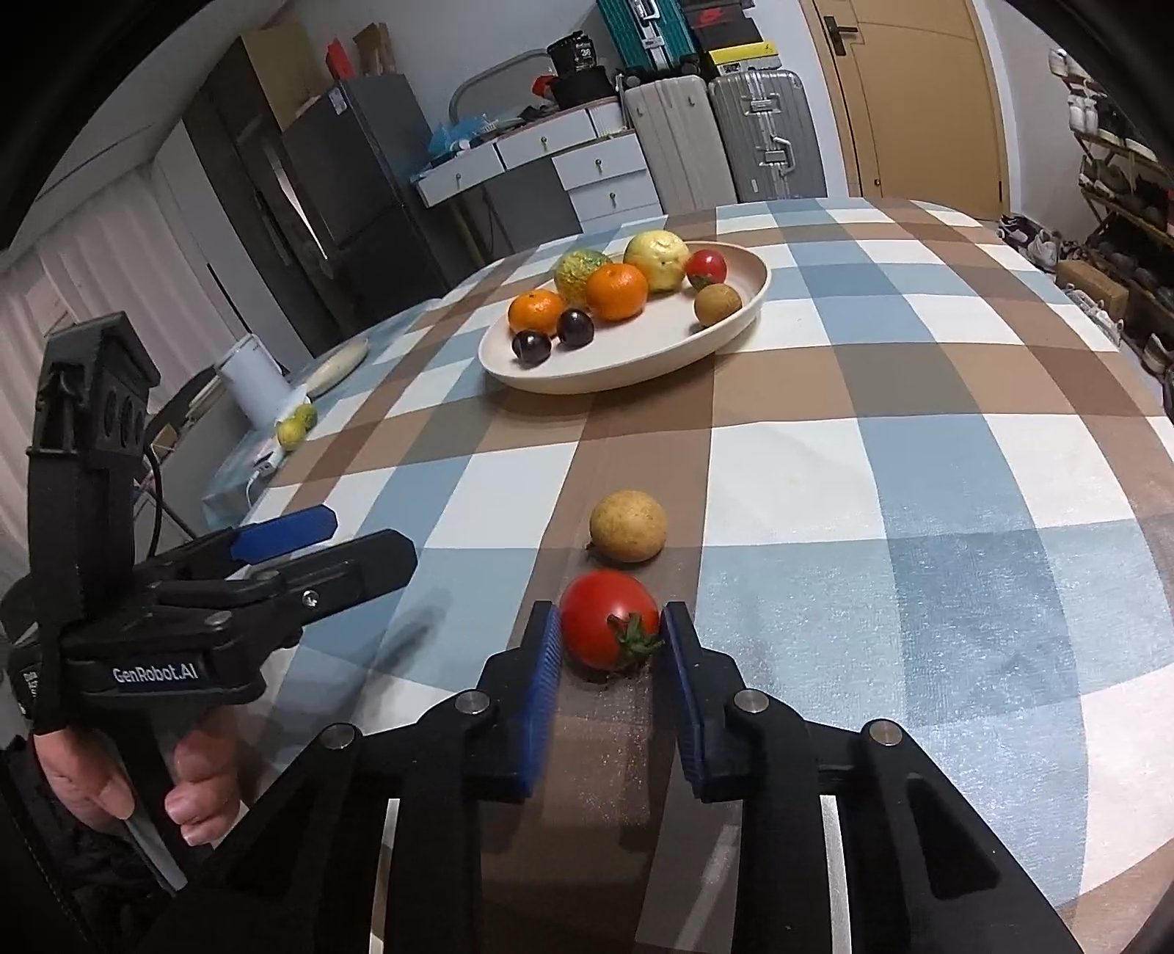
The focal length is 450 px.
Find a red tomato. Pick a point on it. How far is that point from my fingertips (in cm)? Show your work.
Where the fingertips would meet: pixel (611, 631), depth: about 12.9 cm
Red tomato: pixel (609, 614), depth: about 12.7 cm
Ahead = object depth - fingertip depth = 12.7 - 12.9 = -0.2 cm
Right of the fingertips: about -0.1 cm
Down from the fingertips: about -0.6 cm
Total distance = sqrt(ahead^2 + right^2 + down^2) = sqrt((-0.2)^2 + (-0.1)^2 + (-0.6)^2) = 0.6 cm
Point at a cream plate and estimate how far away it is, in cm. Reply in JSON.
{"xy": [633, 362], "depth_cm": 21.7}
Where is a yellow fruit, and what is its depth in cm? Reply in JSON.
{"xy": [658, 253], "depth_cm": 28.9}
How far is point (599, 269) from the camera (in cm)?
28.9
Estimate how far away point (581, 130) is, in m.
1.506
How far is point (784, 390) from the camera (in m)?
0.208
